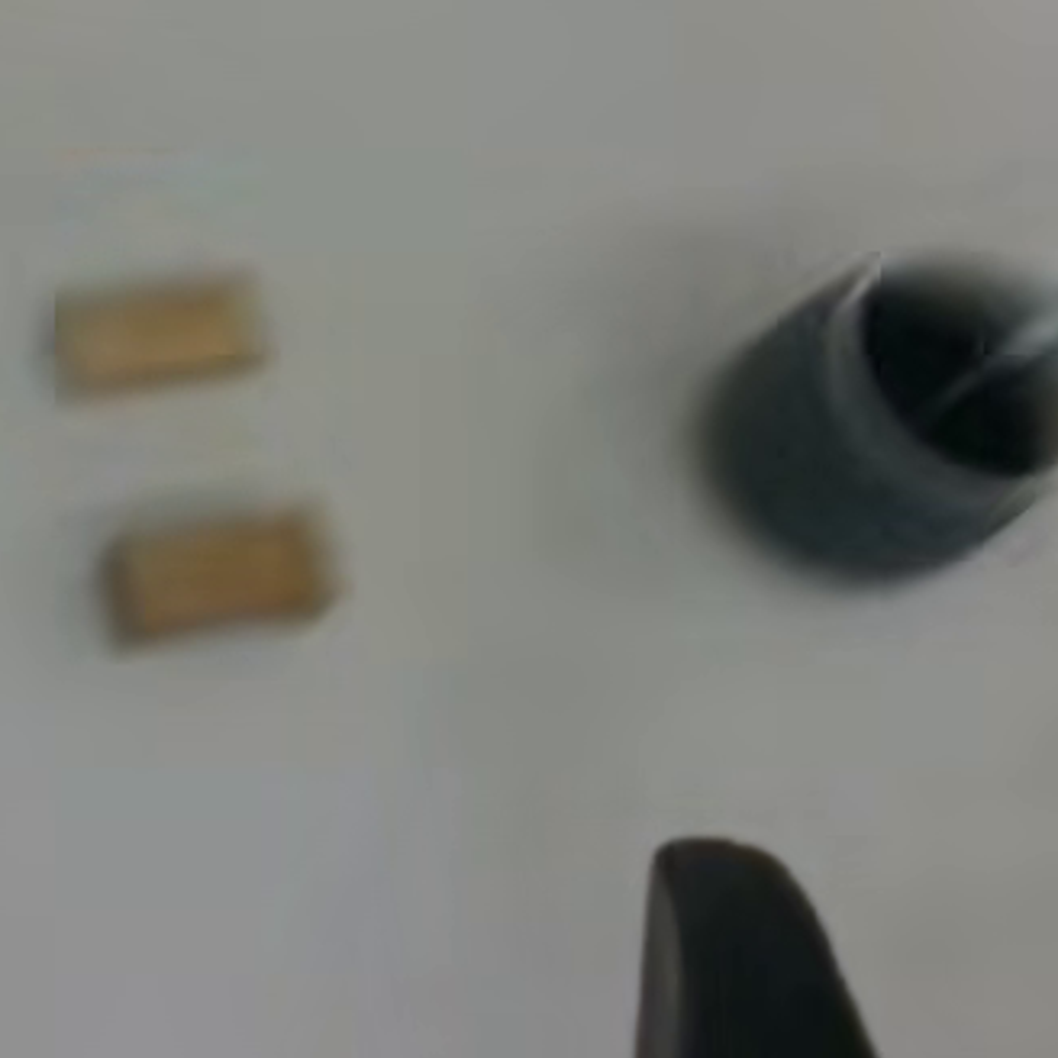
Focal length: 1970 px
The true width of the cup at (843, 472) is 0.103 m.
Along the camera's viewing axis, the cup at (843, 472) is 0.589 m out.
